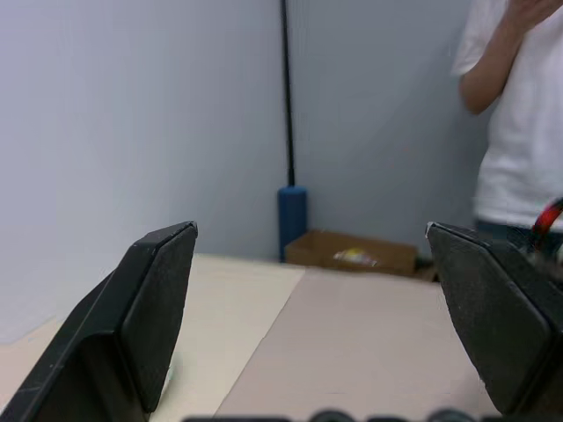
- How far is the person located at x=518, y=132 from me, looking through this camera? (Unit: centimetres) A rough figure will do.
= 82
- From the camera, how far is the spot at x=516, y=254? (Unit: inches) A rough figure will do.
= 3
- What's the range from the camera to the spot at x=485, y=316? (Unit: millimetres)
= 76
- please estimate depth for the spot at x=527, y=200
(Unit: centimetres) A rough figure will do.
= 84
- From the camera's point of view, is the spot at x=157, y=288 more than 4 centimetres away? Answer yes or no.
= Yes.
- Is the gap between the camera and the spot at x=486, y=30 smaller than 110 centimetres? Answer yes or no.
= Yes.
